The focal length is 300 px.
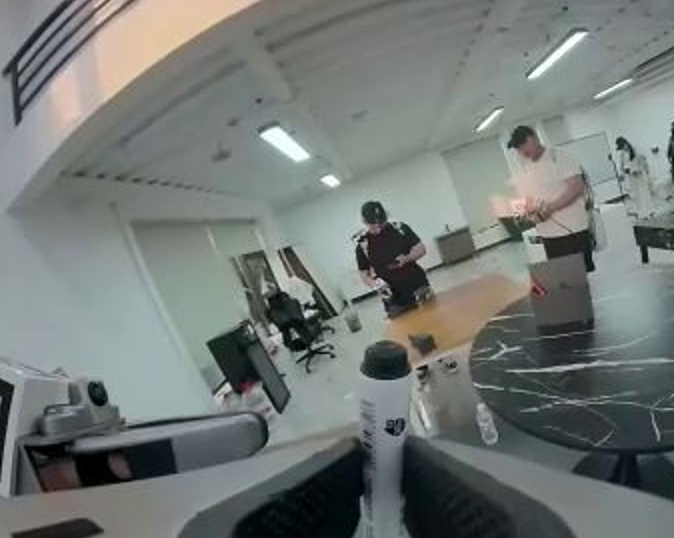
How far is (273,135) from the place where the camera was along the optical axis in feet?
8.765

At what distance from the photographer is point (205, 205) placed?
4483mm

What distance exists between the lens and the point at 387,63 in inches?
105.55

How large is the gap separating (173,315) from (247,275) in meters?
2.223

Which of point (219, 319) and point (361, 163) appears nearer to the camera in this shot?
point (219, 319)

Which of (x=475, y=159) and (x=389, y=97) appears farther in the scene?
(x=475, y=159)

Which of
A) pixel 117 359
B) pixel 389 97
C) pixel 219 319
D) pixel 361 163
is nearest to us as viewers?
pixel 117 359

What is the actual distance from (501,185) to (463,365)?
4294mm

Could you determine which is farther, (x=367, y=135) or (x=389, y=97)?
(x=367, y=135)

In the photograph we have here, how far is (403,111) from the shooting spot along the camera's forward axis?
413.6 centimetres

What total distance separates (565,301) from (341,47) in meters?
2.530

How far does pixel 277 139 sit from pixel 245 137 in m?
0.710

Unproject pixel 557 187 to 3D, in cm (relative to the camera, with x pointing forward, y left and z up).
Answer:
(182.3, -157.2, 62.6)

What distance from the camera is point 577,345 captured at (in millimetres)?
575

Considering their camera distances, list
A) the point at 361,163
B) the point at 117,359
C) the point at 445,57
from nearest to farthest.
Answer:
1. the point at 117,359
2. the point at 445,57
3. the point at 361,163

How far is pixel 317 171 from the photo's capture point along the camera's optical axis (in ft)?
17.713

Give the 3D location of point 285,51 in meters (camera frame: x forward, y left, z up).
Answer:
(2.042, 0.430, 1.633)

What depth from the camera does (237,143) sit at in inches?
132.39

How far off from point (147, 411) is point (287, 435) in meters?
1.289

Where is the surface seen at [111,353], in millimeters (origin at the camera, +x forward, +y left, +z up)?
(2239, 1909, -665)

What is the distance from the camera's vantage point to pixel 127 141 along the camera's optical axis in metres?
2.298

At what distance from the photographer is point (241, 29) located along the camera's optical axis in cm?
139.2

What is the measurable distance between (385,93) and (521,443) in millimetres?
3732
